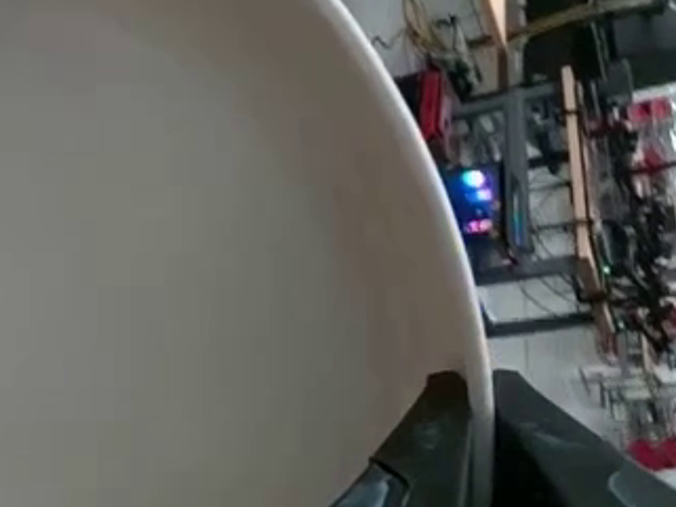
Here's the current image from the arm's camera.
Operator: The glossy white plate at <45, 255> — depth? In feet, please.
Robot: 0.5 ft
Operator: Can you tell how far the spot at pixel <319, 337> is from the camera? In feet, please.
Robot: 0.4 ft
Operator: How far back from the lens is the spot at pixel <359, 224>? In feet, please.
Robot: 0.4 ft
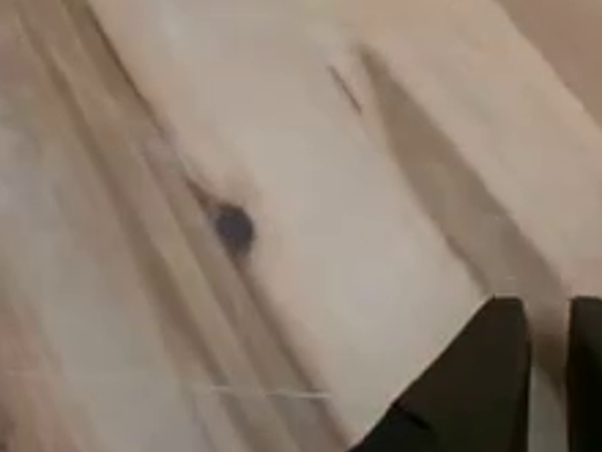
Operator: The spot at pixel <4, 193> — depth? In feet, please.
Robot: 0.5 ft
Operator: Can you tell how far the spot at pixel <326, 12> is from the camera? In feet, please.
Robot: 0.5 ft
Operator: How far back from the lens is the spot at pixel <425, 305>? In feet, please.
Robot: 0.4 ft
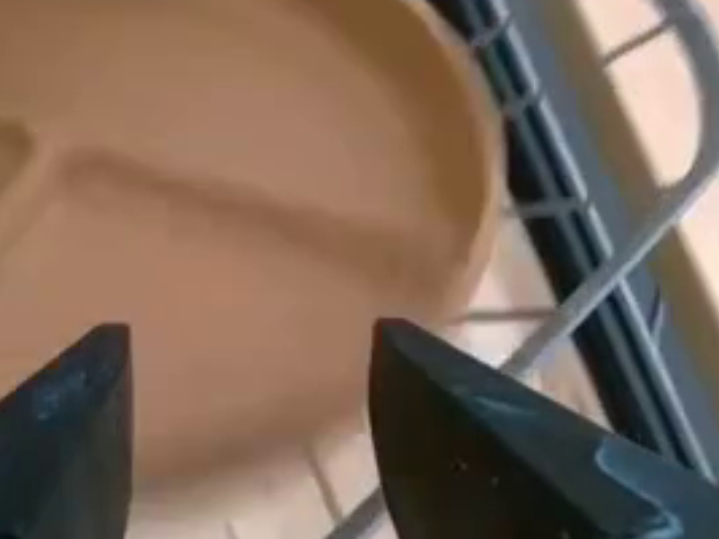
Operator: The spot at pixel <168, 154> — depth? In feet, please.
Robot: 0.6 ft
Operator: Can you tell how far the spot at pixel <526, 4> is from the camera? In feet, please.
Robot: 1.5 ft
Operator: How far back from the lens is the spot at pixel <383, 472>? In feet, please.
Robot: 0.3 ft
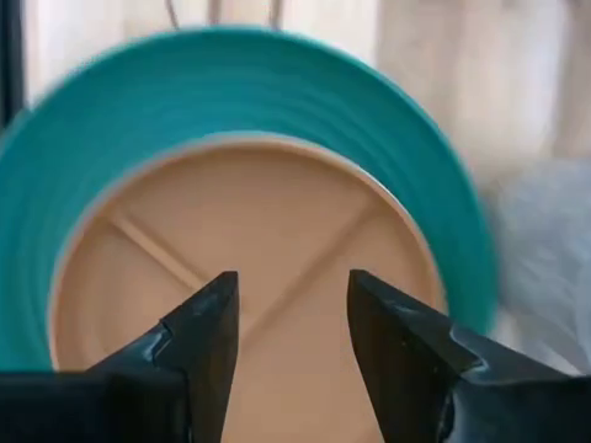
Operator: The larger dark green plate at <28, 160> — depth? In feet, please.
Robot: 0.6 ft
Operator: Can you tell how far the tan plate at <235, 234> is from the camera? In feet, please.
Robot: 0.6 ft
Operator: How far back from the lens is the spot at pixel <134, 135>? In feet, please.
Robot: 0.6 ft
